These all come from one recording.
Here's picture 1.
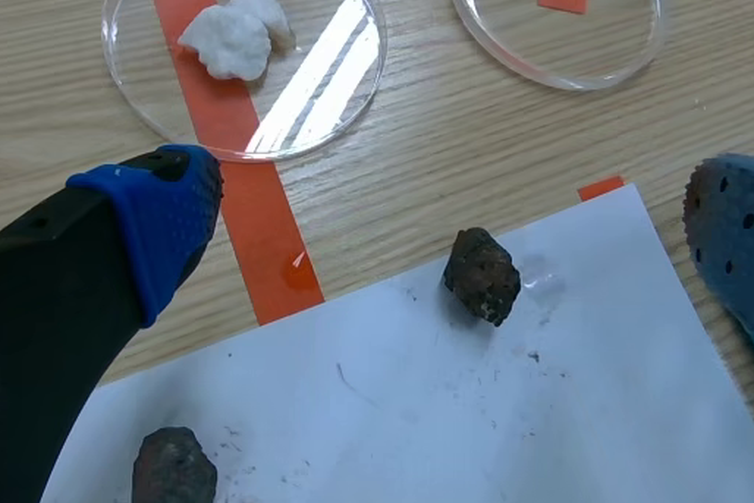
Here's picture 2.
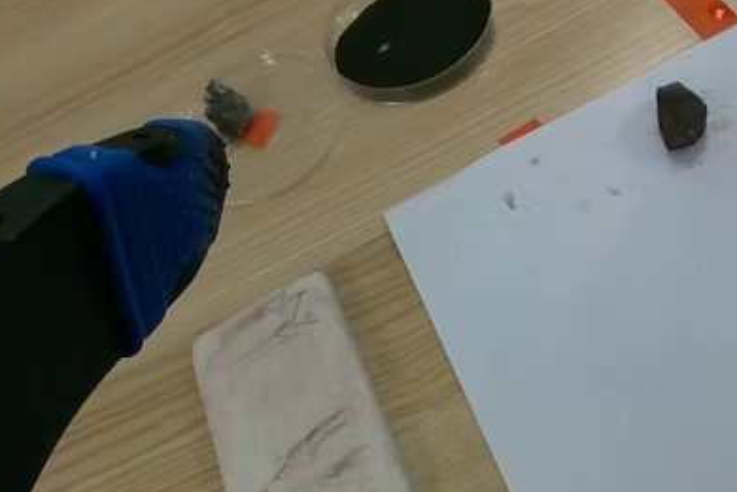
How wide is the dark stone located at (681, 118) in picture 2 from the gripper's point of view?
Around 20 millimetres across.
